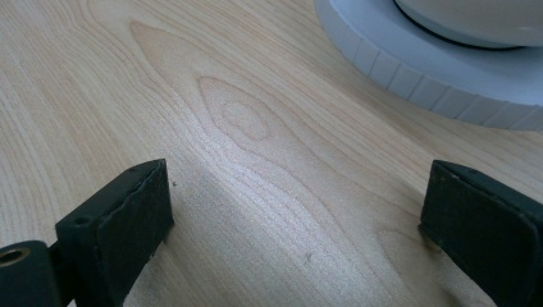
- Give the 3D distance separating the spot at (386, 248) and the spot at (196, 227). [inches]
- Roughly 2.5 inches.
- How far is the spot at (56, 198) from where the picture was taken in inches?
- Approximately 4.0 inches.
- Say the depth of the spot at (386, 248). [inches]
- It's 3.6 inches away.
- please estimate depth for the spot at (359, 172)
[inches]
- Close to 4.1 inches.
- The spot at (275, 184): more than 5 inches from the lens or not? True or false?
- False.
